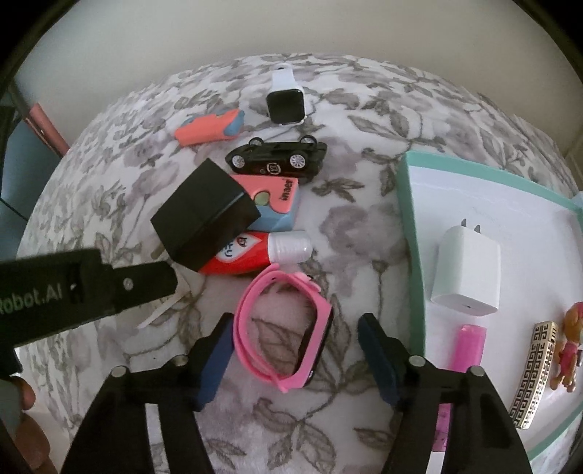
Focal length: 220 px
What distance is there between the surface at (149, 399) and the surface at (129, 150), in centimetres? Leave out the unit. 29.3
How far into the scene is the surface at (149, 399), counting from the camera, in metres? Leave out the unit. 0.055
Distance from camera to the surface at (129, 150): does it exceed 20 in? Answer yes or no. no
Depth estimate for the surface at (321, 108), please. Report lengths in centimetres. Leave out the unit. 18.9
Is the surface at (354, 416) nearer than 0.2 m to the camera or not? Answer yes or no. yes
